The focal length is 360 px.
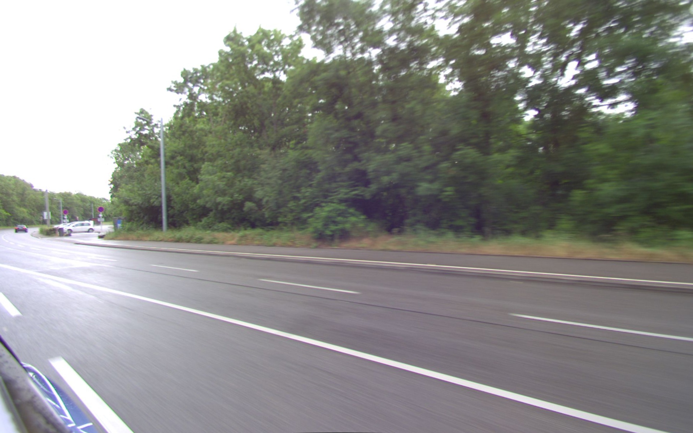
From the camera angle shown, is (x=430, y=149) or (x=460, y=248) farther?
(x=430, y=149)

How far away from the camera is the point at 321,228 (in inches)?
637

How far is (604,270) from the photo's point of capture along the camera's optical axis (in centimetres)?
856

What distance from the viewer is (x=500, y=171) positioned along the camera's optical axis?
42.2ft

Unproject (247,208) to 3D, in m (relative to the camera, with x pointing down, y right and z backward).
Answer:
(-0.42, -5.62, -21.51)

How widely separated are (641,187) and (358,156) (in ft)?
36.9

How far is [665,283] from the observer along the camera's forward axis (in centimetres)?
709

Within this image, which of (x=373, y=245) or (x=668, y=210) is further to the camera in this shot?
(x=373, y=245)

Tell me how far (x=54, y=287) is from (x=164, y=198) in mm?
20148

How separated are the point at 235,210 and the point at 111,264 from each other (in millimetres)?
10474

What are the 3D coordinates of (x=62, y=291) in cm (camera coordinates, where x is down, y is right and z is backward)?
(162, -610, -790)

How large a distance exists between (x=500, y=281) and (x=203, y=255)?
508 inches

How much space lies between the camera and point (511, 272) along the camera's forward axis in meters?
8.87

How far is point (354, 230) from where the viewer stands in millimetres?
15901

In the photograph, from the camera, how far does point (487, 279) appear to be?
8.78 m

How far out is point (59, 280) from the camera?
9.45 metres

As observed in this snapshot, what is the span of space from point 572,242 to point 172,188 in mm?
27246

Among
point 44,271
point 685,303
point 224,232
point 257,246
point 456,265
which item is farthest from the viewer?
point 224,232

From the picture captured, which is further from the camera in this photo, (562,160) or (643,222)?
(562,160)

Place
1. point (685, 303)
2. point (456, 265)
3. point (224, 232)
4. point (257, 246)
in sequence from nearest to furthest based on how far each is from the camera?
point (685, 303), point (456, 265), point (257, 246), point (224, 232)

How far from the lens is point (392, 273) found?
33.1ft

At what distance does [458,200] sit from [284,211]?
31.0ft

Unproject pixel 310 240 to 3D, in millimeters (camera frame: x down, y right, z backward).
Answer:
(1188, -1473, -17088)
